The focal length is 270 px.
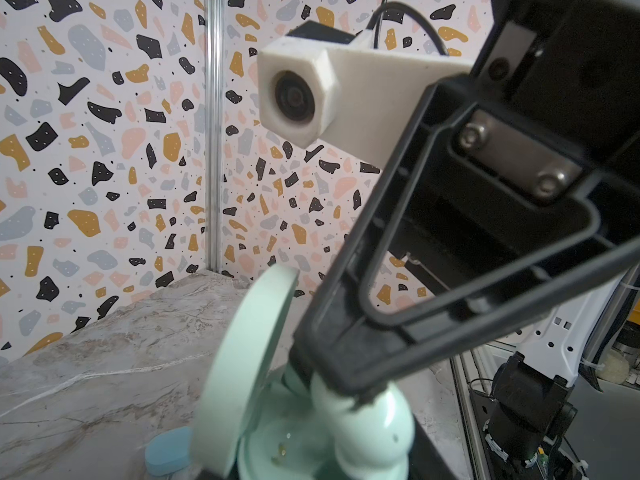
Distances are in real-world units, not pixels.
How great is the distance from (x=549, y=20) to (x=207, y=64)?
79.4 centimetres

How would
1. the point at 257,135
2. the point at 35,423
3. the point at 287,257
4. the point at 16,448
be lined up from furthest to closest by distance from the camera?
the point at 287,257
the point at 257,135
the point at 35,423
the point at 16,448

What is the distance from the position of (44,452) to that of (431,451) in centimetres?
48.1

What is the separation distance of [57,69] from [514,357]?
2.608ft

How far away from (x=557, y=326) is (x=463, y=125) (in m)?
0.388

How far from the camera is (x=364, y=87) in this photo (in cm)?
11.1

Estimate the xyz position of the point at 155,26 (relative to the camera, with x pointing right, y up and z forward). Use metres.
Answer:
(-0.332, 0.403, 0.560)

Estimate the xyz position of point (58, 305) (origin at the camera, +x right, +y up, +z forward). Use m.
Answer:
(-0.484, -0.113, 0.497)

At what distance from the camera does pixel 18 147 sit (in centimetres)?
40.9

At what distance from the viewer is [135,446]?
33.6cm

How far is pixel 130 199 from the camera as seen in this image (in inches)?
23.05

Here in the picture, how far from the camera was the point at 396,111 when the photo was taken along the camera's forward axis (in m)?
0.111

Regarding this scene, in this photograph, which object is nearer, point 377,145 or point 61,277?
point 377,145

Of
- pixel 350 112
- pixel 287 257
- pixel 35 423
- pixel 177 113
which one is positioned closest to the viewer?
pixel 350 112

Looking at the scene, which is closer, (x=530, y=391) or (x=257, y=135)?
(x=530, y=391)

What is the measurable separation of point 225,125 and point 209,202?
0.682 feet

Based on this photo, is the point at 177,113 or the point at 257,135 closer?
the point at 177,113

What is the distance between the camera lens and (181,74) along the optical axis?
635 millimetres

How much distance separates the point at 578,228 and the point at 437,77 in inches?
2.70

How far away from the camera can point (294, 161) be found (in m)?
0.731

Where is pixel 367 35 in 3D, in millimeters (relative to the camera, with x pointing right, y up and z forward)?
(21, 85, 122)

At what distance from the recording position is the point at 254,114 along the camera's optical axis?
73.0cm

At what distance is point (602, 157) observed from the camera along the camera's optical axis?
0.214 feet
